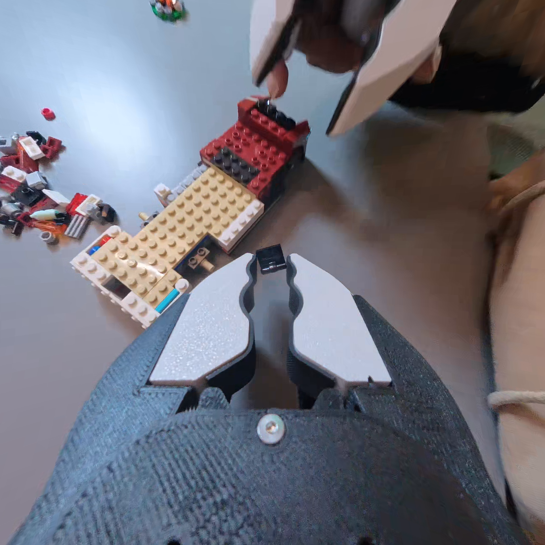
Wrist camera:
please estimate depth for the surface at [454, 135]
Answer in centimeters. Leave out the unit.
22.4
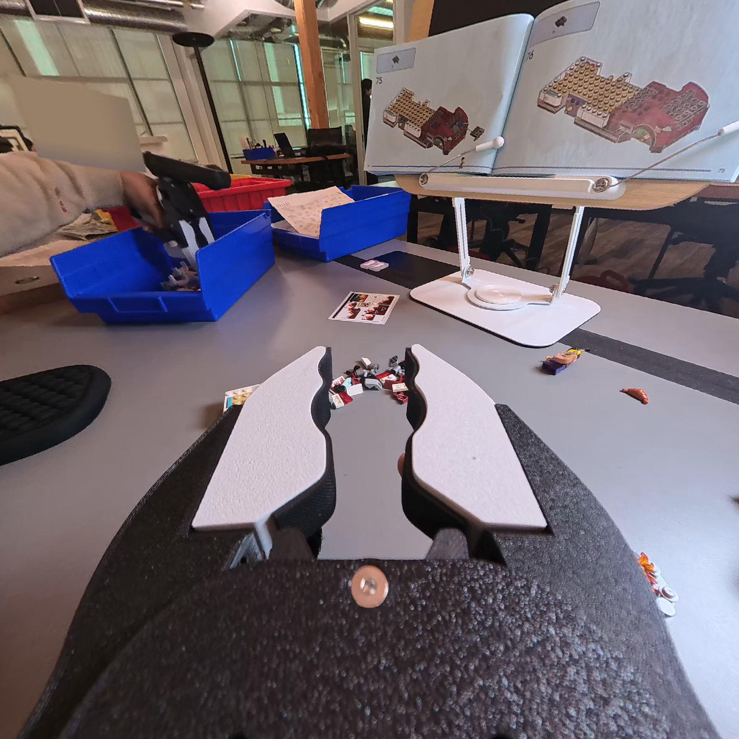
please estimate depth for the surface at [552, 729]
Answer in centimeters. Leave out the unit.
3.7
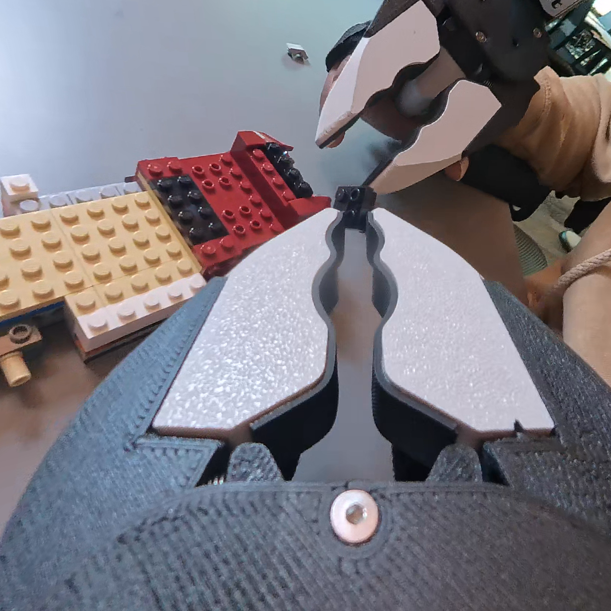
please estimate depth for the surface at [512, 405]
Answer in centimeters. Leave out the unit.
6.7
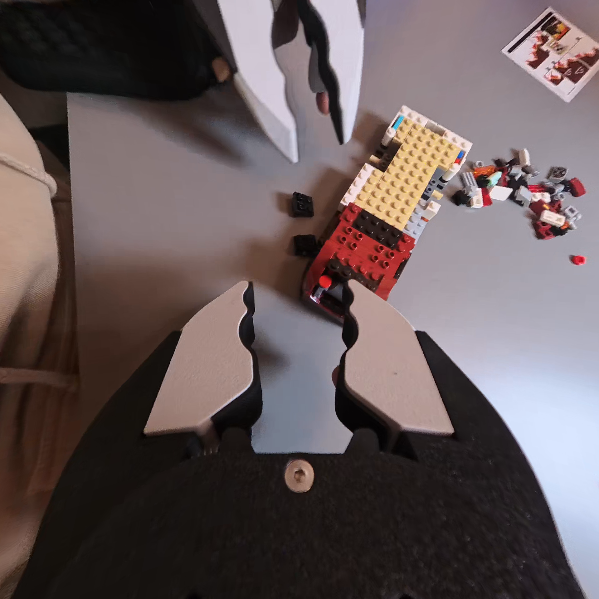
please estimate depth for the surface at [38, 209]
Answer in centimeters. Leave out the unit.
15.0
